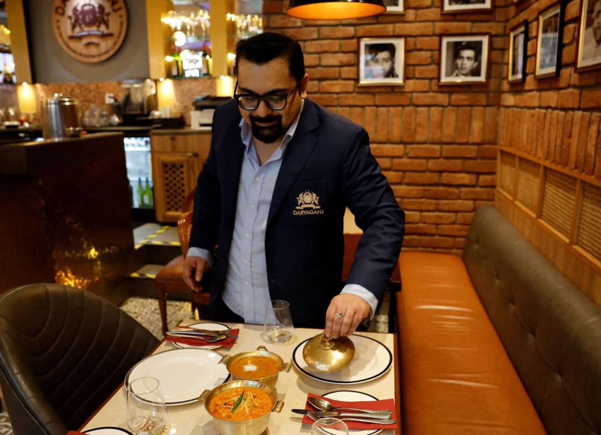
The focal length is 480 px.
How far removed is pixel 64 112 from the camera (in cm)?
348

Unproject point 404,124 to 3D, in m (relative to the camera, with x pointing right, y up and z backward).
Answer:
(0.75, 0.67, -3.45)

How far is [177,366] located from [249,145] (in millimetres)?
815

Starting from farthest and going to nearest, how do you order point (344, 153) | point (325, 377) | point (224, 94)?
point (224, 94), point (344, 153), point (325, 377)

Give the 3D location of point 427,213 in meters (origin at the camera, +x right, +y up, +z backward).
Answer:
(0.95, 0.03, -3.58)

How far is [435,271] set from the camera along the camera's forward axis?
127 inches

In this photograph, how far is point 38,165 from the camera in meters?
3.05

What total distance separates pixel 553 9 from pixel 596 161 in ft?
2.98

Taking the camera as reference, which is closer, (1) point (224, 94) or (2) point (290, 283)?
(2) point (290, 283)

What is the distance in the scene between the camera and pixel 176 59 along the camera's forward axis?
21.0 ft

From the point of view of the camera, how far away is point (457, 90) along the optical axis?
131 inches

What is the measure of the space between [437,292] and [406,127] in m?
1.24

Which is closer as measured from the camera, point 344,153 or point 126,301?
point 344,153

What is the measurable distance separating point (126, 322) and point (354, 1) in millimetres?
1673

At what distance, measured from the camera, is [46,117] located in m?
3.48

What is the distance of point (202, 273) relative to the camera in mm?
1888

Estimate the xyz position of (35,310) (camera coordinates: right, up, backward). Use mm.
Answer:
(-801, -281, -1458)

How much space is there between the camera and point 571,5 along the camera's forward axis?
6.92ft

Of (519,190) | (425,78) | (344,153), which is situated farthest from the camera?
(425,78)

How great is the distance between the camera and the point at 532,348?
1.93 meters

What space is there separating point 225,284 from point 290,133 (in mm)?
641

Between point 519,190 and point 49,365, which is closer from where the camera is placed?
point 49,365

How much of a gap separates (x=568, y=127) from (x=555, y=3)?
617 mm
